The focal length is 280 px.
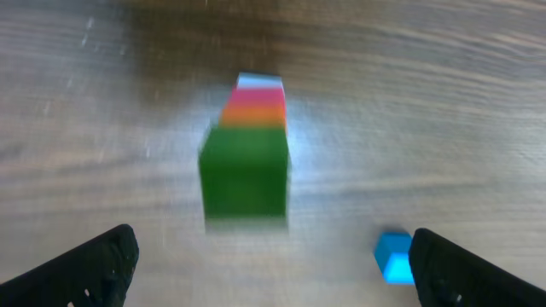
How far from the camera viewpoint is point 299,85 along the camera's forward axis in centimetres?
17.0

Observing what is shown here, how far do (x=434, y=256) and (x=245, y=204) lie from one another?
0.060 meters

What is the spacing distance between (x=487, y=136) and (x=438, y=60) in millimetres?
70

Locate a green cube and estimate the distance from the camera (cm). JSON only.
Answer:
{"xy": [245, 174], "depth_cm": 8.2}

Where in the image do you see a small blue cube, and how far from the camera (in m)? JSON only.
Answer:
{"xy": [392, 255], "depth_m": 0.211}

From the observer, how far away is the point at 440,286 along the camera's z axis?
0.268 feet

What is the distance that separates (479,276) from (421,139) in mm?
137

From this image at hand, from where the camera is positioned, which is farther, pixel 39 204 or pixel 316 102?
pixel 39 204

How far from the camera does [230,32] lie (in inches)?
6.11

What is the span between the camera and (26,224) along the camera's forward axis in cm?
21.2

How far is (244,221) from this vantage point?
0.291 feet

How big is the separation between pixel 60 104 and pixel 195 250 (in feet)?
0.464

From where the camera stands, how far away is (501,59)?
16.7 centimetres

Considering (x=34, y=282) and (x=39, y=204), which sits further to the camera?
(x=39, y=204)

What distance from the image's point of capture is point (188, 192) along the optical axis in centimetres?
20.3

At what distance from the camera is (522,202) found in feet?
0.717

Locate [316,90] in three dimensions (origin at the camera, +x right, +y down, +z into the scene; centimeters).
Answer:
(2.8, -4.1, 17.2)

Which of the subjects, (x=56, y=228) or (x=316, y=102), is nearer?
(x=316, y=102)

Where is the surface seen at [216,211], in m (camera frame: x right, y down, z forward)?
(-0.017, 0.017, 0.087)
